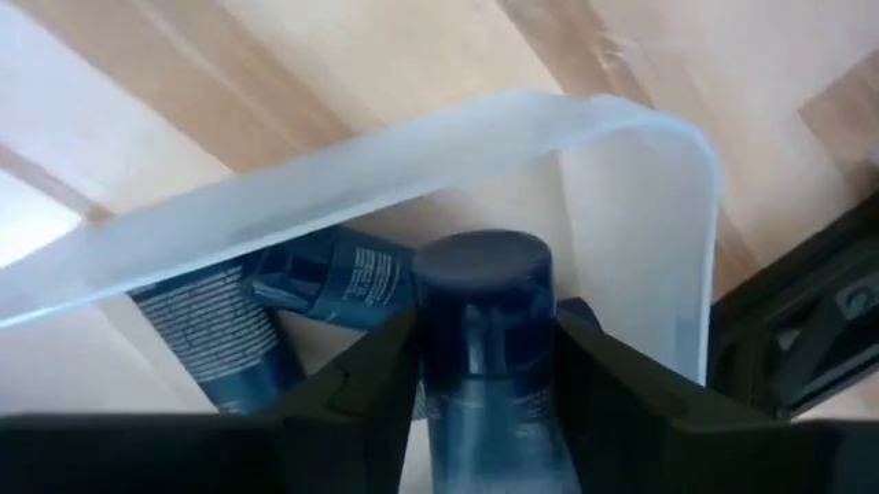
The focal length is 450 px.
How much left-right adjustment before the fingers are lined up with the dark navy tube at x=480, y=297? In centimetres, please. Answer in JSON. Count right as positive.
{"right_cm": -0.3}
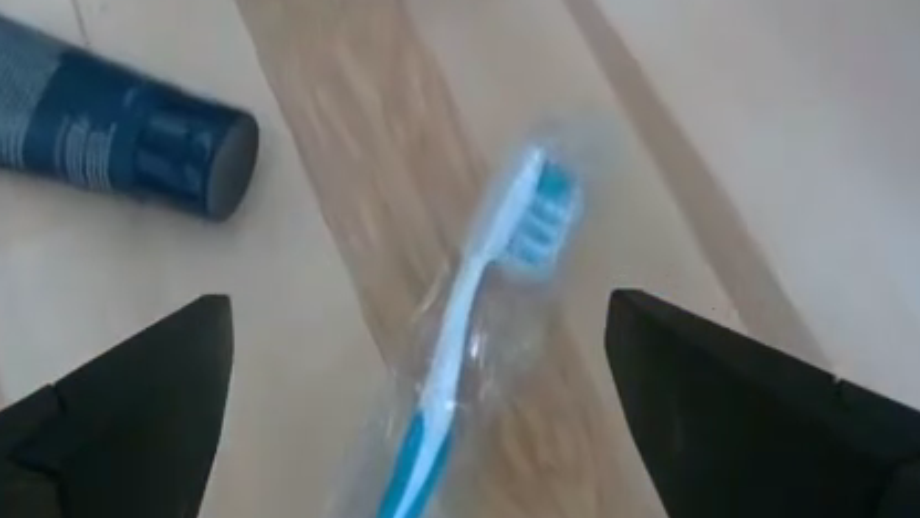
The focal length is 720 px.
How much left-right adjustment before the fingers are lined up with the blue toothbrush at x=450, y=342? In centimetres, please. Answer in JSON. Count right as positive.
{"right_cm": 1.2}
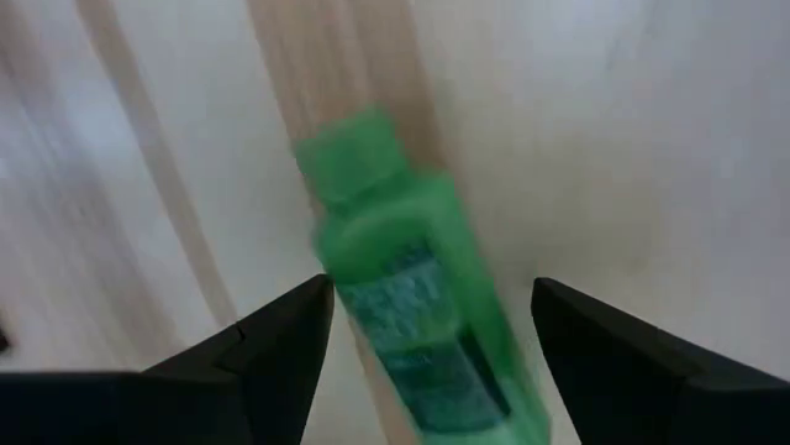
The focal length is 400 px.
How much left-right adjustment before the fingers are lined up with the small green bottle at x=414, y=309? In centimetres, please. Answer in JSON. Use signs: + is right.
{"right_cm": -0.6}
